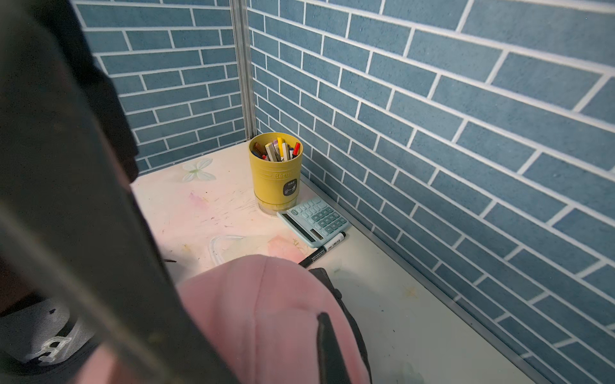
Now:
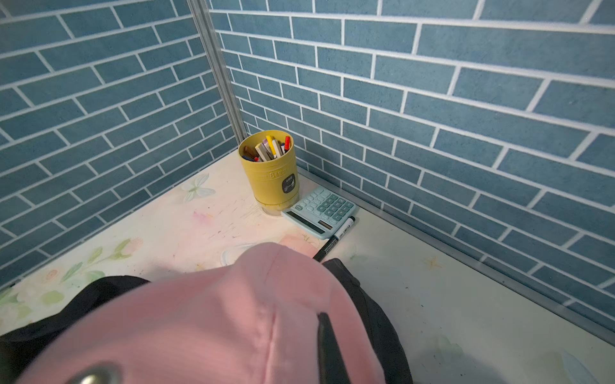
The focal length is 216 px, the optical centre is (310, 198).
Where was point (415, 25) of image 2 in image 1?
[435, 74]
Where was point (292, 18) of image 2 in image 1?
[325, 37]
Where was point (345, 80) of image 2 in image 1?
[362, 105]
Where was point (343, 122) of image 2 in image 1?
[352, 142]
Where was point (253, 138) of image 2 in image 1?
[264, 136]
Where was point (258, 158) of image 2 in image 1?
[266, 157]
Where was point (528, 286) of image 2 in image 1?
[493, 333]
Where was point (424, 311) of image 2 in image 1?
[394, 336]
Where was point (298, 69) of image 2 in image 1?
[320, 83]
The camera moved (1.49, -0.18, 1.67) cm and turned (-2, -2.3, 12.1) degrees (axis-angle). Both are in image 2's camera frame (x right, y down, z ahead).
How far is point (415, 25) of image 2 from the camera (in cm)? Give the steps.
In image 1: (435, 74)
Lens distortion: small, but non-square pixels can throw off triangulation
Estimated depth ≈ 29.5 cm
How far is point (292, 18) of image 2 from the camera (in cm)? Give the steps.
In image 1: (325, 37)
Lens distortion: small, but non-square pixels can throw off triangulation
Estimated depth ≈ 41.2 cm
